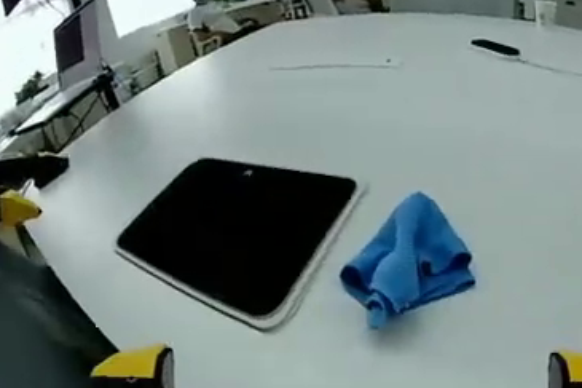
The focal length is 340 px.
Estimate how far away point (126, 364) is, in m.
0.082
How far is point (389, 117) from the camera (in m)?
0.404
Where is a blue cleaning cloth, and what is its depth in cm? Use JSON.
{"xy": [415, 262], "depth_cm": 21.1}
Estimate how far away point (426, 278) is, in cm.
21.6
